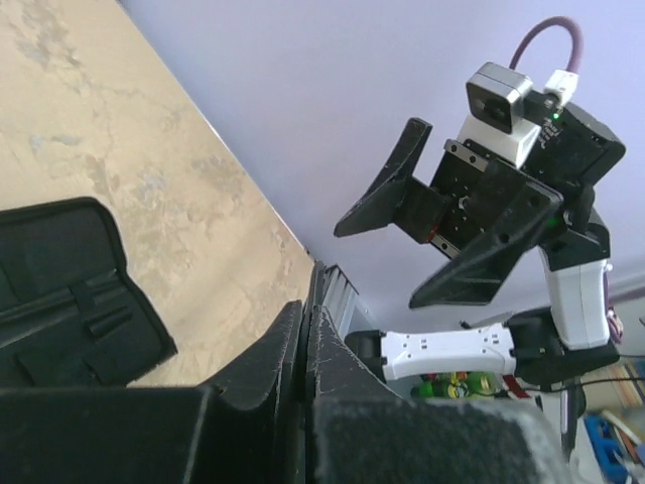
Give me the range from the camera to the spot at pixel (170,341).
The spot at pixel (170,341) sits about 49.0 cm away.
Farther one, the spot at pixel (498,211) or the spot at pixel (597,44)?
That's the spot at pixel (597,44).
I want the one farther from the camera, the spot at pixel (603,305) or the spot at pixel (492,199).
the spot at pixel (603,305)
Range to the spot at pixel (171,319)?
The depth is 51.7 cm.
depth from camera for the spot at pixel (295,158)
81.0 cm or so.
